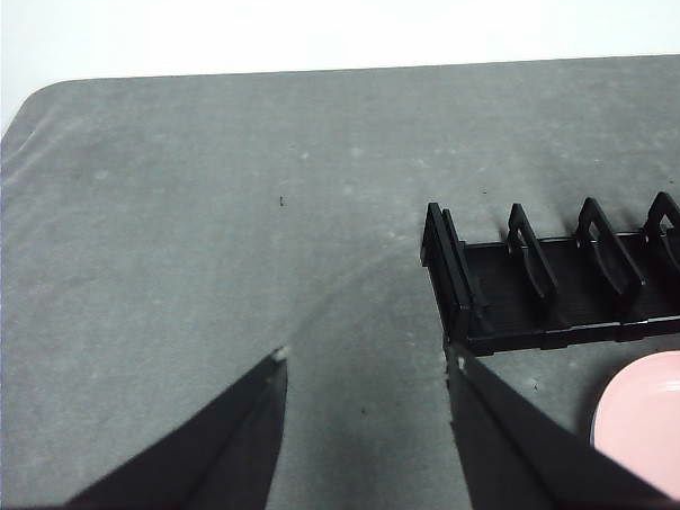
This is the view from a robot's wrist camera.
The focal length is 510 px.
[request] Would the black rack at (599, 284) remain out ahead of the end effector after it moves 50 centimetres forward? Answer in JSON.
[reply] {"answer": false}
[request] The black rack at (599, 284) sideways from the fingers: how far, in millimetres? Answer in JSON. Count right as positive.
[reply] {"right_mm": 215}
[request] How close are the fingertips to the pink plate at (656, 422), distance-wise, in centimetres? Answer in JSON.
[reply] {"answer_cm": 37.5}
